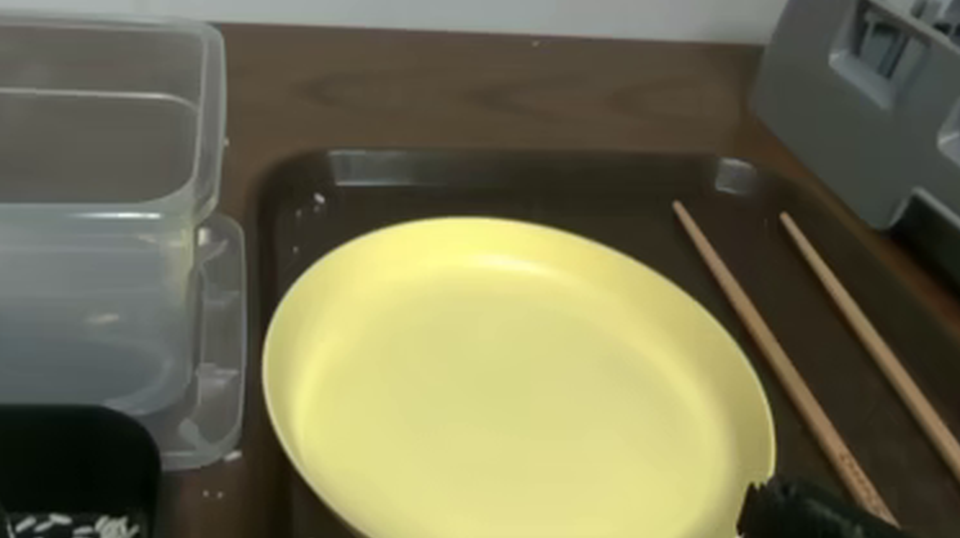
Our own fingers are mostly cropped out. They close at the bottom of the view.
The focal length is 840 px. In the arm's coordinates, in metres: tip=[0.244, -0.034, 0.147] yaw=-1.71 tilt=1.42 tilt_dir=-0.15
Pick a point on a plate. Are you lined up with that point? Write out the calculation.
Plate: at (516, 405)
Where the gripper would land, going straight down: below the image
Offset right in the image ≈ 0.072 m
Offset up in the image ≈ 0.164 m
Image right, in the arm's axes = (cos(yaw), sin(yaw)) = (cos(-1.71), sin(-1.71)) = (-0.139, -0.990)
Image up, in the arm's axes = (-sin(yaw), cos(yaw)) = (0.990, -0.139)
Move = offset right * image right + offset up * image up = 0.072 * (-0.139, -0.990) + 0.164 * (0.990, -0.139) = (0.152, -0.094) m
New position = tip + move = (0.244, -0.034) + (0.152, -0.094) = (0.396, -0.128) m
Length of the move = sqrt(0.152^2 + (-0.094)^2) = 0.179 m
Lined up (within 0.02 m)? 0.179 >= 0.02, so no
